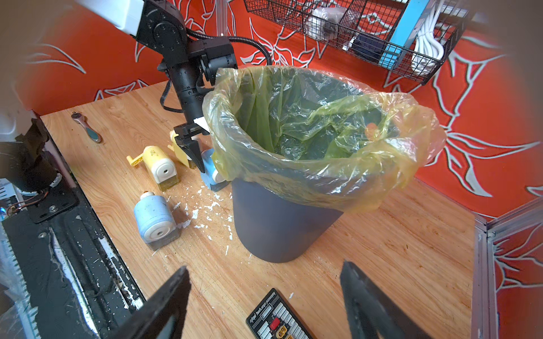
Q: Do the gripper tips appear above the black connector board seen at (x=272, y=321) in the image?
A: yes
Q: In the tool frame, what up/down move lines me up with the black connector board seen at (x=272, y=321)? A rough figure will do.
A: down 11 in
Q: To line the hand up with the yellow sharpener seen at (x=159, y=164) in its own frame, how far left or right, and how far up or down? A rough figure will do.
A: left 9 in / down 4 in
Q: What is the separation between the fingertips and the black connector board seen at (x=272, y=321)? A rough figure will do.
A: roughly 12 in
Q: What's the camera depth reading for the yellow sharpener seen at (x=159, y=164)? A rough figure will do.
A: roughly 16 in
